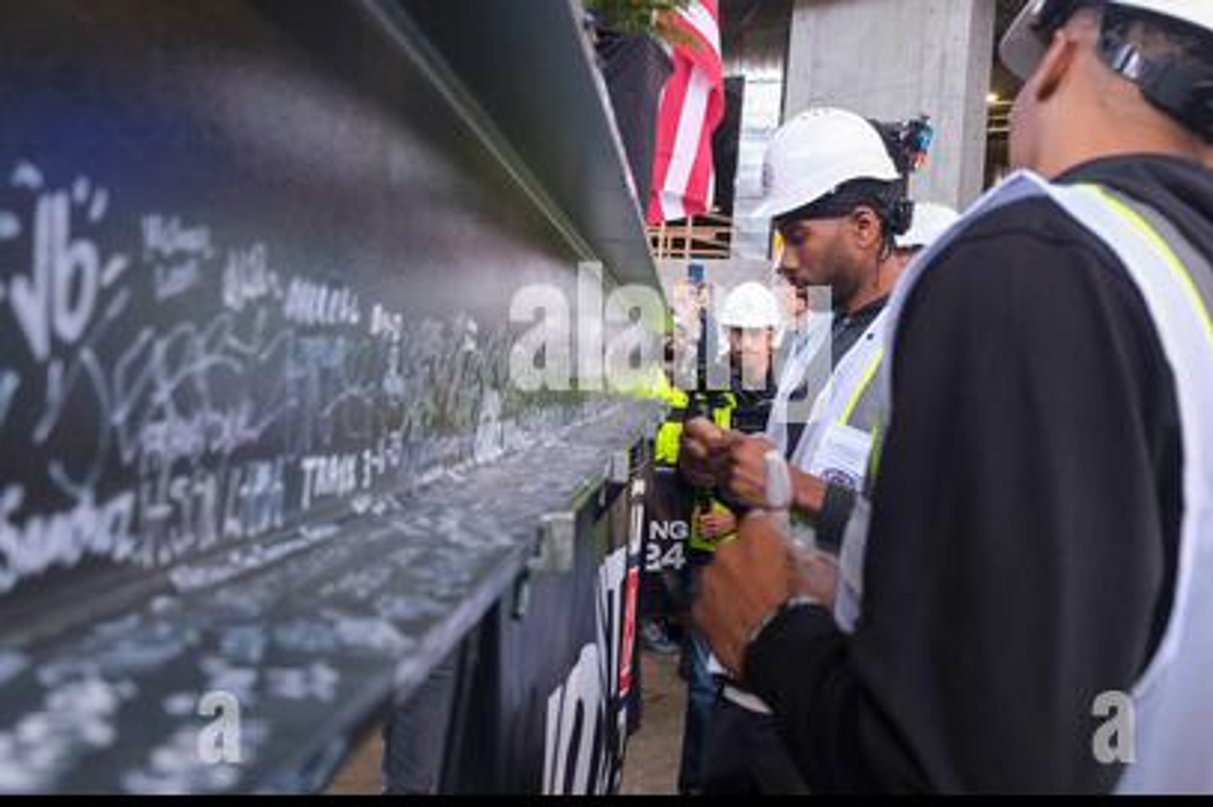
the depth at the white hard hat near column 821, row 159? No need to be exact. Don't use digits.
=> Ten feet
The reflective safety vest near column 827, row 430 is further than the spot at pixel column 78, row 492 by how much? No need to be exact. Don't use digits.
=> Four feet
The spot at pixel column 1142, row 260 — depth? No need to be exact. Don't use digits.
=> Five feet
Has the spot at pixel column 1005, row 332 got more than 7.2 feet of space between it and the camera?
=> No
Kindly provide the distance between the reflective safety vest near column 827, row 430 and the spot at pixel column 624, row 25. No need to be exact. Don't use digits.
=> Three feet
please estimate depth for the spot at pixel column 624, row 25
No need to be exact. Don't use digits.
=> Nine feet
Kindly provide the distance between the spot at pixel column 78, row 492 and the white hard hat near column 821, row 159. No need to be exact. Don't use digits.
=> Six feet
